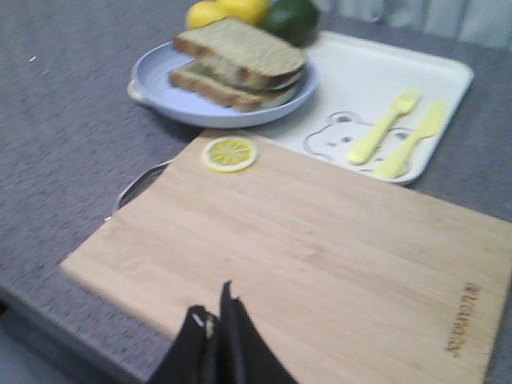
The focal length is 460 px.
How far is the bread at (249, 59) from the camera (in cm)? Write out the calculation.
Real span ~ 14.5 cm
Edges: (189, 29), (294, 81)
Span in the image = sqrt((294 - 189)**2 + (81 - 29)**2) = 117 px
Depth = focal length * real span / span in the image = 460 * 14.5 / 117 = 57.0 cm
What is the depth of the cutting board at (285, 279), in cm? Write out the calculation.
Real span ~ 32.4 cm
Edges: (109, 219), (490, 351)
Span in the image = sqrt((490 - 109)**2 + (351 - 219)**2) = 403 px
Depth = focal length * real span / span in the image = 460 * 32.4 / 403 = 37.0 cm
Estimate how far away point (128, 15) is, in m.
0.798
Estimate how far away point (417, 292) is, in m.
0.364
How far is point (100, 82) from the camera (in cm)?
65.0
